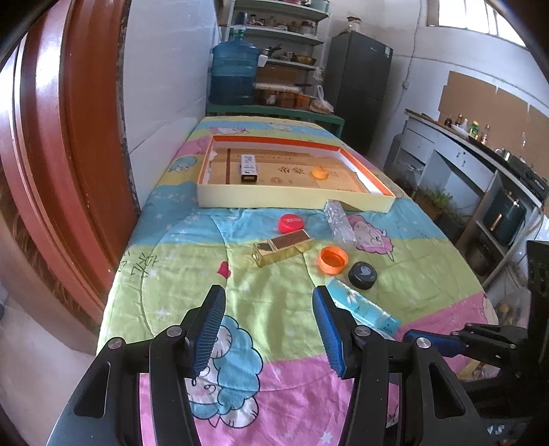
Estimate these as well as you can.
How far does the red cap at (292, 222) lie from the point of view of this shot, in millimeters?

245 millimeters

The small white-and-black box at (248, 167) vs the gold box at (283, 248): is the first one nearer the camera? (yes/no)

no

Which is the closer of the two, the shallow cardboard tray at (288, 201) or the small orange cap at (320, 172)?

the shallow cardboard tray

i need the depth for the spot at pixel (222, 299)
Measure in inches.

4.5 inches

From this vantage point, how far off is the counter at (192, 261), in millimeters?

196 millimeters

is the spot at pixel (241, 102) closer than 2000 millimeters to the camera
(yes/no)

yes

